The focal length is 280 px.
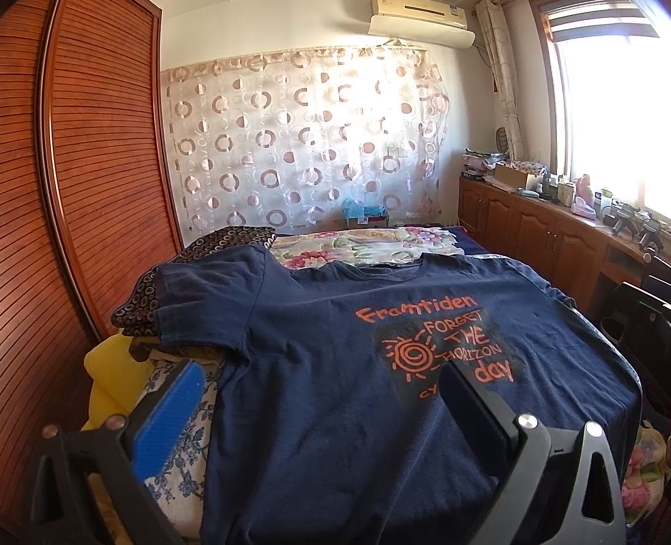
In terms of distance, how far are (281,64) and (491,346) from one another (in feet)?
7.193

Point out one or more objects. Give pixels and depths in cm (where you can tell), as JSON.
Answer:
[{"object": "dark patterned cloth", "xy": [216, 248]}, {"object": "navy T-shirt", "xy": [325, 389], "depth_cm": 27.3}, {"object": "wooden slatted wardrobe", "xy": [52, 207]}]

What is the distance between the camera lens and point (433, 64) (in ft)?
5.584

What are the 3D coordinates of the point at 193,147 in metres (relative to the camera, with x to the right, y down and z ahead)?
(-1.083, -0.983, 1.807)

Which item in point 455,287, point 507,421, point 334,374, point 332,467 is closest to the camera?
point 507,421

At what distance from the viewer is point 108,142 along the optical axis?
629 millimetres

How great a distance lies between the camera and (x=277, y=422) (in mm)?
224

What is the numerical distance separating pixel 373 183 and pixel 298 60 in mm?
1153

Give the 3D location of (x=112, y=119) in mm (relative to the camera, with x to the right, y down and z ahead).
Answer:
(-762, -544, 620)

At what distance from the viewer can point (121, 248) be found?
2.433 feet

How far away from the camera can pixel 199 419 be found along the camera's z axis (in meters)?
0.234

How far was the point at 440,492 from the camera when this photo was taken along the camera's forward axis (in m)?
0.157

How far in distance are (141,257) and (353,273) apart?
858 millimetres

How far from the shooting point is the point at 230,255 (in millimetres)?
415

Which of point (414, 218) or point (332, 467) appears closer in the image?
point (332, 467)

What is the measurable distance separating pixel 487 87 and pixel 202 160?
2.520 meters

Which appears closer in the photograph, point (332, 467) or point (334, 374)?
point (332, 467)

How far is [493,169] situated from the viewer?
1.756 m
